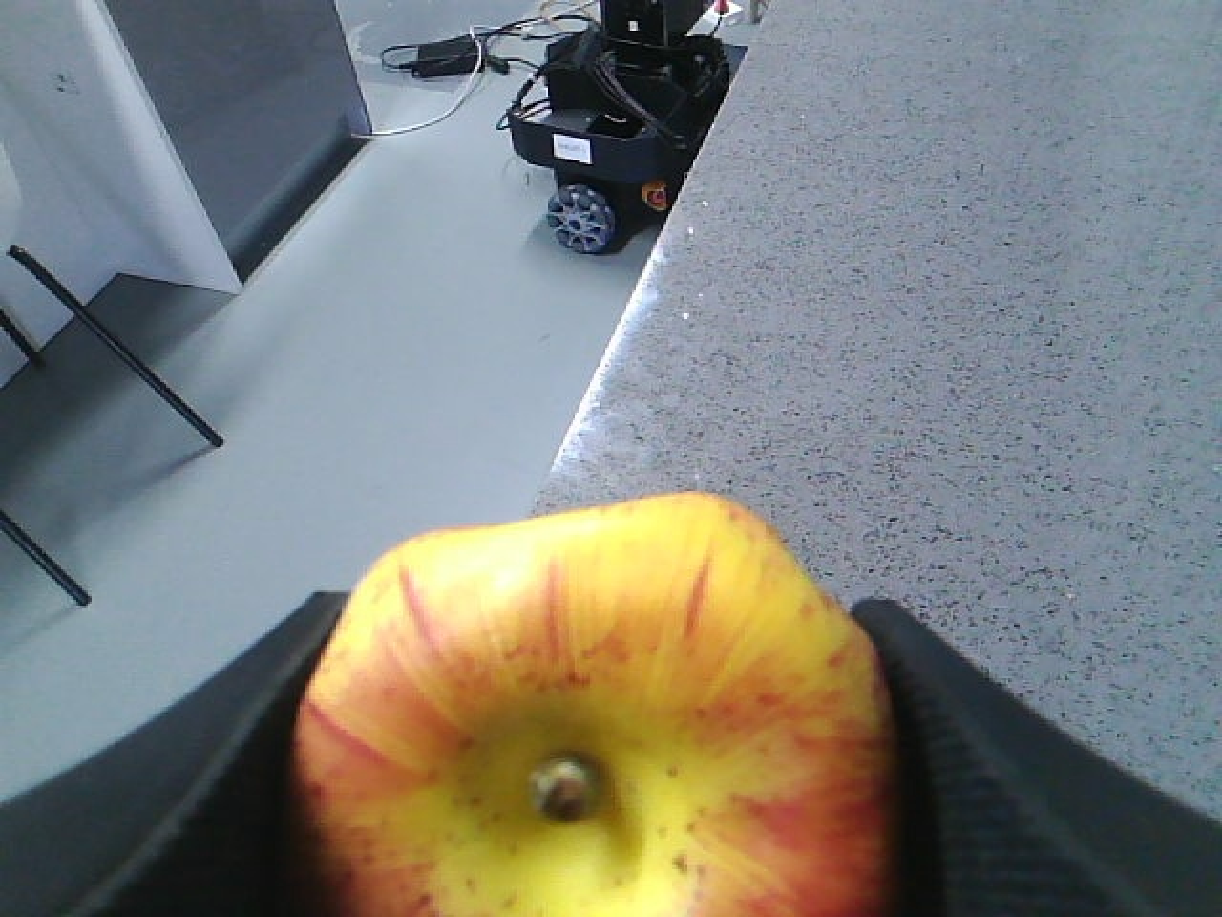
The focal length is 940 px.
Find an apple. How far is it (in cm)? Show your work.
Location: (604, 711)
Edges: (300, 704), (888, 704)
Size in pixels = 888 - 300 = 588 px
Physical size ≈ 5.9 cm
Distance from the camera = focal length · physical size / size in pixels = 940 · 5.9 / 588 = 9.4 cm
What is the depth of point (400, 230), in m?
2.130
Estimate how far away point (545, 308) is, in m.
1.908
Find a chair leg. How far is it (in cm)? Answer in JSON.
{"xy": [125, 354], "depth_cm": 160.4}
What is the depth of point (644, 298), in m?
0.603
